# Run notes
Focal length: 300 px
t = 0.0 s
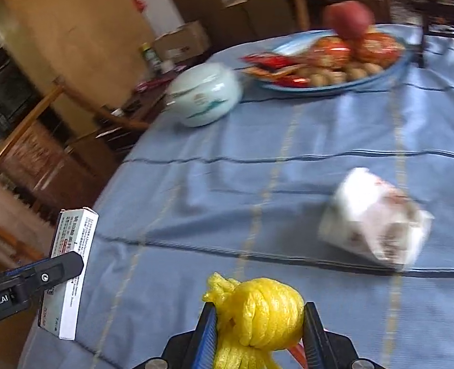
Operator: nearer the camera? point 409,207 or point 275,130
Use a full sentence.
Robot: Of point 409,207 and point 275,130, the camera is closer to point 409,207.
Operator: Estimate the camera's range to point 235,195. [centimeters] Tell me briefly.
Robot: Measured from the camera, point 235,195 is 37.7 centimetres away.
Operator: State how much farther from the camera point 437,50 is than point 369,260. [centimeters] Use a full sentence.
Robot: How much farther point 437,50 is than point 369,260 from the camera: 20.3 centimetres.
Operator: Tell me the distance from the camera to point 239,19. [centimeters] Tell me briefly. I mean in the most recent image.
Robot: Looking through the camera, point 239,19 is about 211.5 centimetres away.
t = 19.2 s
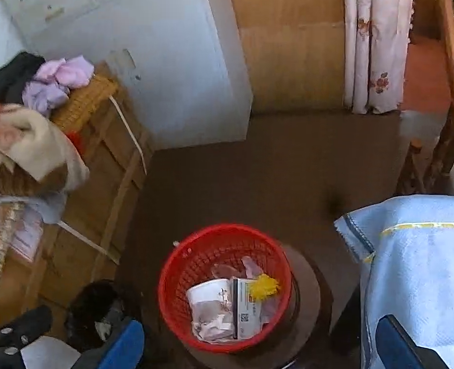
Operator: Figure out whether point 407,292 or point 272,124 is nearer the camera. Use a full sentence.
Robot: Of point 407,292 and point 272,124, the one nearer the lens is point 407,292.
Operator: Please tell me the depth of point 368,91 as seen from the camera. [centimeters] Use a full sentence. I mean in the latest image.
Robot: The distance between the camera and point 368,91 comes out to 149.6 centimetres.
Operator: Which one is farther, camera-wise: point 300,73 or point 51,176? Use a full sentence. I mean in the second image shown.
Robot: When point 300,73 and point 51,176 are compared by camera distance, the farther is point 300,73.
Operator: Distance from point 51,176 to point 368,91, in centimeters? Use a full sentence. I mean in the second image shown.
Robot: A string stretched from point 368,91 to point 51,176 would measure 157.2 centimetres.
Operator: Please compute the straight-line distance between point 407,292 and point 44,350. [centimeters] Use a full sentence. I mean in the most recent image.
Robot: The real-world distance between point 407,292 and point 44,350 is approximately 55.2 centimetres.
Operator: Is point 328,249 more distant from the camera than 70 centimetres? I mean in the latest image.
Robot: yep
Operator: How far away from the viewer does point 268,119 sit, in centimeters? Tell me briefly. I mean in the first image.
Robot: The camera is separated from point 268,119 by 47.1 centimetres.
